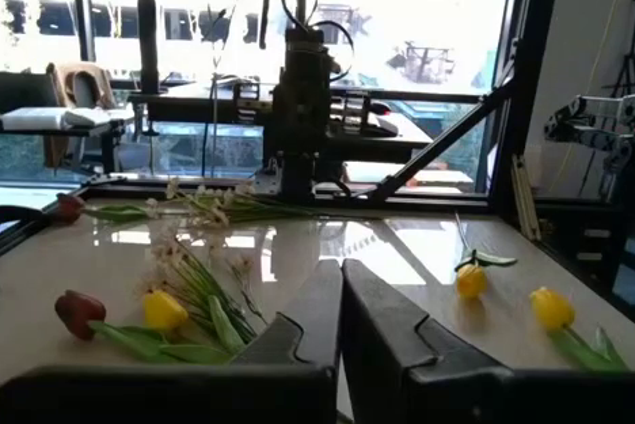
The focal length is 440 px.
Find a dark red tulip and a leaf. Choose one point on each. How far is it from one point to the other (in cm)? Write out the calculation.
Dark red tulip: pixel (82, 310), depth ~ 37.9 cm
Leaf: pixel (229, 337), depth ~ 37.9 cm
Difference across the image ~ 13.1 cm
Depth difference = 37.9 - 37.9 = 0.0 cm
Total distance = sqrt(difference across the image**2 + depth difference**2) = sqrt(13.1**2 + 0.0**2) = 13.1 cm
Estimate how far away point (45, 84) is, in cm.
224.0
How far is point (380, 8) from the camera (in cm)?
311.6
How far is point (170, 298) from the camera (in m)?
0.40
